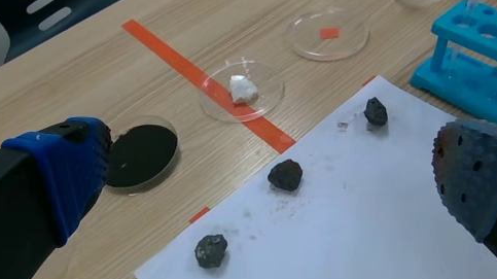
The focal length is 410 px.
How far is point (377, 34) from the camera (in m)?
0.46
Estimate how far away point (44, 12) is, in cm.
116.5
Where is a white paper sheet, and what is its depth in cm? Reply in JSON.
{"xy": [352, 276], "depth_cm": 28.9}
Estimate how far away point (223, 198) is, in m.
0.35
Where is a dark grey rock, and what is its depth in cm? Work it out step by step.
Position in the image: (210, 248)
Edges: (210, 235), (210, 268)
Apparent size = 268 − 235 = 33 px
True size ≈ 2.4 cm
Distance from the camera = focal length × true size ÷ apparent size = 410 × 2.4 ÷ 33 = 29.8 cm
